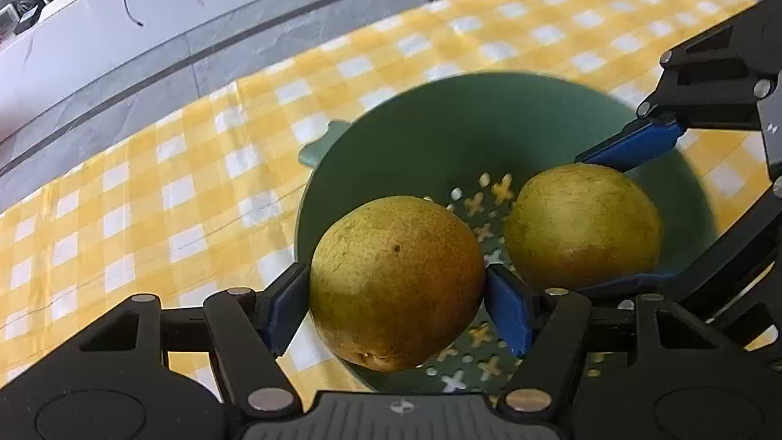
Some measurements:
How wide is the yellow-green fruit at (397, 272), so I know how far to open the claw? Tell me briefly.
About 5.9 centimetres.
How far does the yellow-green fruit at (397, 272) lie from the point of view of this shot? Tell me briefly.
Somewhere near 12.3 centimetres.
